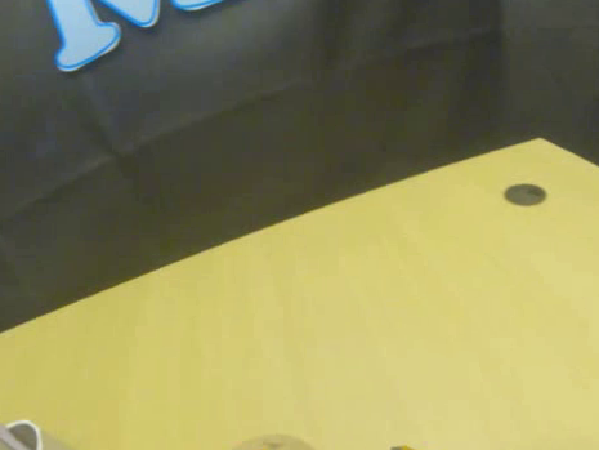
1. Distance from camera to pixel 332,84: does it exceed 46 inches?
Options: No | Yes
No
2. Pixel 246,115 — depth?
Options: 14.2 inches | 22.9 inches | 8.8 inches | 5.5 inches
22.9 inches
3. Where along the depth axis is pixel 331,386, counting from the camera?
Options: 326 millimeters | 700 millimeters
326 millimeters
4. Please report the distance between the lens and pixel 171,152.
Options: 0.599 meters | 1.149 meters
0.599 meters
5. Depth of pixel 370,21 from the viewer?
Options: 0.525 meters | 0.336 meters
0.525 meters
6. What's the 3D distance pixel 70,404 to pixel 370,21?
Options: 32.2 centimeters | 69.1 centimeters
69.1 centimeters
